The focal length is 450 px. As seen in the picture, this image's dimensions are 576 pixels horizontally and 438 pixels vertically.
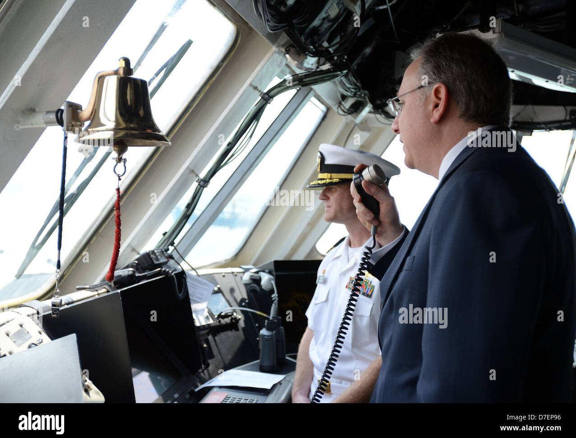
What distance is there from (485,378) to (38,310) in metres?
1.38

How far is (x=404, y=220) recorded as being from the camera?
18.1 ft

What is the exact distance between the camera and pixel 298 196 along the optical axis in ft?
14.9

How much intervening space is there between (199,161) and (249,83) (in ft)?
1.83

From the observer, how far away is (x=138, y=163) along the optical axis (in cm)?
252

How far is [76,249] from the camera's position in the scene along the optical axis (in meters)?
2.54

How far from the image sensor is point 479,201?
34.8 inches

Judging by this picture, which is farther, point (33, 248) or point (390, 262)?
point (33, 248)

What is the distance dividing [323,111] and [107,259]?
2.55m

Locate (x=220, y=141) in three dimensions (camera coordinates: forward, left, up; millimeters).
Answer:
(2725, 413, 474)

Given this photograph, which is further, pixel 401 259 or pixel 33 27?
pixel 33 27

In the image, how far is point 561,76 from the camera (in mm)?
2195

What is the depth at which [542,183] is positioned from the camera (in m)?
0.93

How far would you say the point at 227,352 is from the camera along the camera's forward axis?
8.35 feet

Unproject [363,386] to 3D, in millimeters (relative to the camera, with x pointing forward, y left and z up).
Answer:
(1685, -287, -635)

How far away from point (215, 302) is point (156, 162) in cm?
98

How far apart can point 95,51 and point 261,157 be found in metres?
2.24

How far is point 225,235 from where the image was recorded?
448 cm

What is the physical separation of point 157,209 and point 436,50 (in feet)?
6.48

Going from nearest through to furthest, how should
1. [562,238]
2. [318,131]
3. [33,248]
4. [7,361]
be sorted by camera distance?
[562,238] → [7,361] → [33,248] → [318,131]

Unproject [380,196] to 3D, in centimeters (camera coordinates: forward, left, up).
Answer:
(159, -33, 8)

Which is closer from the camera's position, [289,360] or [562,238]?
[562,238]

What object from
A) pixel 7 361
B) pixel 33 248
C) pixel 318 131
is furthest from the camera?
pixel 318 131
